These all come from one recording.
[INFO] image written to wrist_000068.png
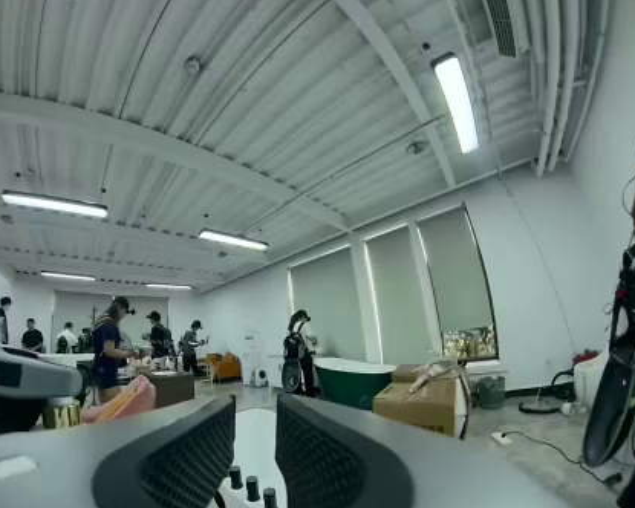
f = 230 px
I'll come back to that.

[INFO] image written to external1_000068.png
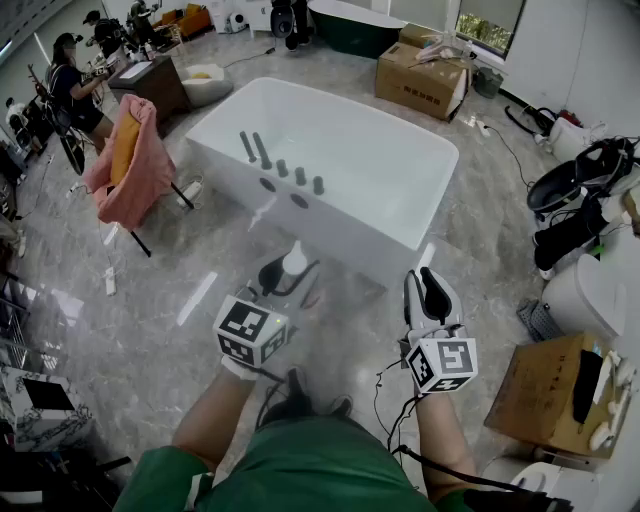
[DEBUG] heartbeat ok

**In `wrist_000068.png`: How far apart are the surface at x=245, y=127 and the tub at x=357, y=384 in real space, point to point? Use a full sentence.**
The direct distance between the surface at x=245, y=127 and the tub at x=357, y=384 works out to 316 cm.

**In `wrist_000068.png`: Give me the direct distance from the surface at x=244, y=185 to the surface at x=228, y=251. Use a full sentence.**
The vector from the surface at x=244, y=185 to the surface at x=228, y=251 has a length of 193 cm.

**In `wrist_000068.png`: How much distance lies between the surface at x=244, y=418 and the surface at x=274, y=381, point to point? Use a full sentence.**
The surface at x=244, y=418 and the surface at x=274, y=381 sit about 310 cm from each other.

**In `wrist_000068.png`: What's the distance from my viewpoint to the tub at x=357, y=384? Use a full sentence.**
The depth at the tub at x=357, y=384 is 276 cm.

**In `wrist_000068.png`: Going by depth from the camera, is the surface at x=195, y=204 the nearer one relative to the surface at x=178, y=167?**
no

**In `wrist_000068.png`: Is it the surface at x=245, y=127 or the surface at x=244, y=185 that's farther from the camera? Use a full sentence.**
Between the surface at x=245, y=127 and the surface at x=244, y=185, the greater distance from the camera belongs to the surface at x=244, y=185.

